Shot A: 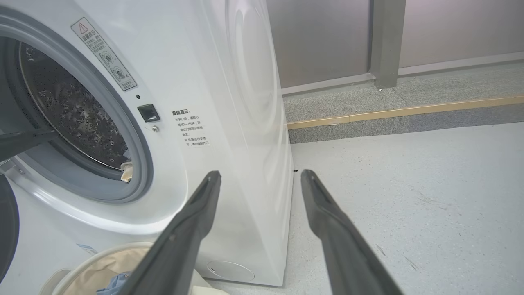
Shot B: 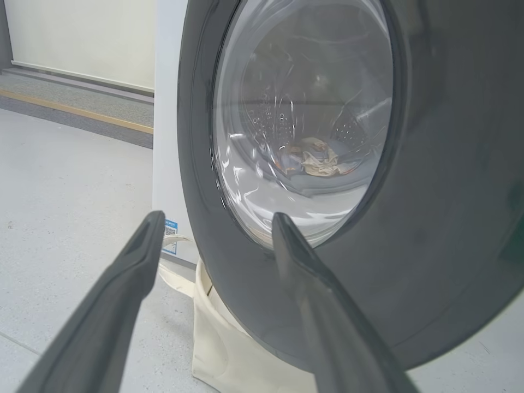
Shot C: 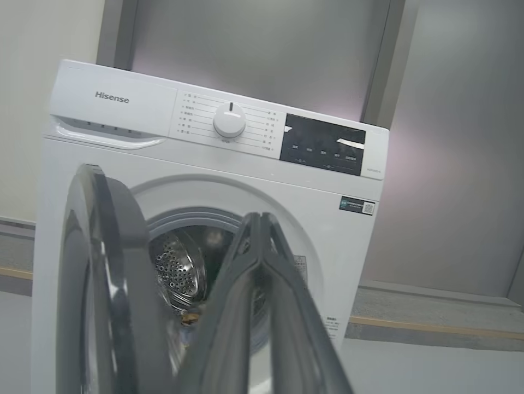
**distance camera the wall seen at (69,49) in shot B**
144.3 centimeters

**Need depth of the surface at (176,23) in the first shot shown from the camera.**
17.8 centimeters

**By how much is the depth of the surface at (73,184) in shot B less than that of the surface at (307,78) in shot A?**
19.8 centimeters

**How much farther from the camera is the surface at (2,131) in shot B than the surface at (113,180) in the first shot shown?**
69.8 centimeters

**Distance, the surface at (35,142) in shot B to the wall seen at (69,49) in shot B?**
72.4 centimeters

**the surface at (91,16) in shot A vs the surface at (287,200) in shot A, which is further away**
the surface at (287,200) in shot A

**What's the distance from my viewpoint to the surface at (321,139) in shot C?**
47.0 centimeters

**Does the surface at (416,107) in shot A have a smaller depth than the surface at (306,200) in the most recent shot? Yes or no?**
no

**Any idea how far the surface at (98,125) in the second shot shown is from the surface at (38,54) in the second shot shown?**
78.6 centimeters

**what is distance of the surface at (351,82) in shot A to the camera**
105.5 centimeters

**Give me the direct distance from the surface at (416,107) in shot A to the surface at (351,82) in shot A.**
34.0 centimeters

